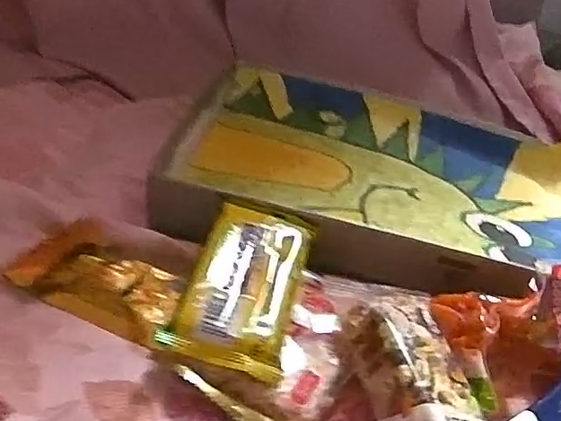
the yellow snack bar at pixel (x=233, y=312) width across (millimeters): 52
